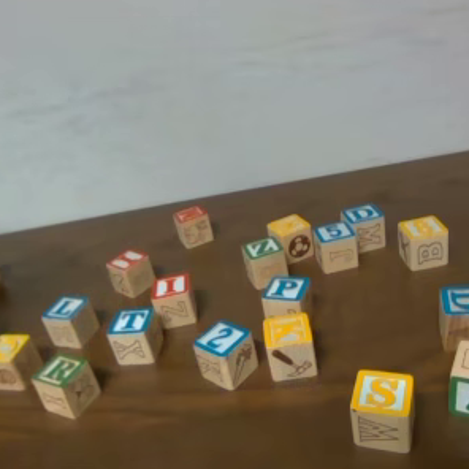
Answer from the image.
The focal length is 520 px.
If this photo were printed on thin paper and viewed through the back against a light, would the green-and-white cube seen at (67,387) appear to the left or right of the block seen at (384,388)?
Right
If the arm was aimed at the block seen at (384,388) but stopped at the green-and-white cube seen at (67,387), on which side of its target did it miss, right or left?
Left
